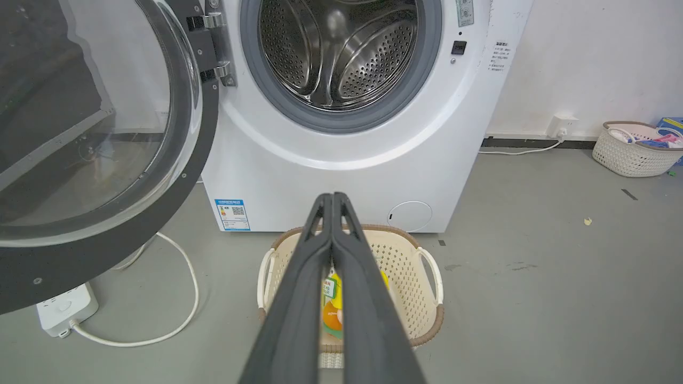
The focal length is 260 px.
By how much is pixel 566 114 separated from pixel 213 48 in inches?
53.49

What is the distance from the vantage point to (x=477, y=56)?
448 millimetres

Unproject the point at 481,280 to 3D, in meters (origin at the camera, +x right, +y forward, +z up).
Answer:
(0.350, 0.630, -0.233)

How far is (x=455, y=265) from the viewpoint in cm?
66.6

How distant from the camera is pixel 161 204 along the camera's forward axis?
15.51 inches

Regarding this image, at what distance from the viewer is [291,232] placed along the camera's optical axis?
0.529m

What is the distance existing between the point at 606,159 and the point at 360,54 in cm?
112.7

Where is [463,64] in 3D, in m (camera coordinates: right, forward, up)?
(0.226, 0.462, 0.219)

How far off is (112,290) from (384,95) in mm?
748

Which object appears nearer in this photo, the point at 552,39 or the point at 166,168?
the point at 166,168

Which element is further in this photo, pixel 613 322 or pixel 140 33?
pixel 613 322

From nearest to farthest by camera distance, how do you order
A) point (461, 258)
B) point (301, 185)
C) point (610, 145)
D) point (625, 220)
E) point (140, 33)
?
point (140, 33) < point (301, 185) < point (461, 258) < point (625, 220) < point (610, 145)

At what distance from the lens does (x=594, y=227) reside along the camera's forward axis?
0.775m

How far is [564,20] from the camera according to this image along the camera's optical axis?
0.861 meters

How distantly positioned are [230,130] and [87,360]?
1.707ft

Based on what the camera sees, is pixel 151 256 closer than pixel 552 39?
Yes

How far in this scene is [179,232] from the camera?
72.6cm

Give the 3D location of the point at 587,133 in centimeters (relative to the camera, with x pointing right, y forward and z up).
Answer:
(113.3, 112.9, 23.9)

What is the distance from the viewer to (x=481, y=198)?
0.879 m

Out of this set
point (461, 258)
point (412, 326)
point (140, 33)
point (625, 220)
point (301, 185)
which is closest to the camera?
point (140, 33)

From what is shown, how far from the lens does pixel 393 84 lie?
19.79 inches

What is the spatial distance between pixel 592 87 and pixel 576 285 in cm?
87.5

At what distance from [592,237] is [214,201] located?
107.1 cm
